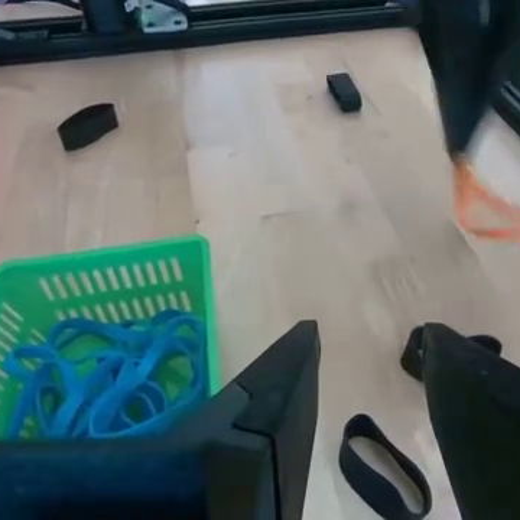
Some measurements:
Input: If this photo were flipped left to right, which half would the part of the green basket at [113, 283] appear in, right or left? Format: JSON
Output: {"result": "right"}
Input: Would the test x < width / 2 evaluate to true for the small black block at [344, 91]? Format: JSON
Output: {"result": "no"}
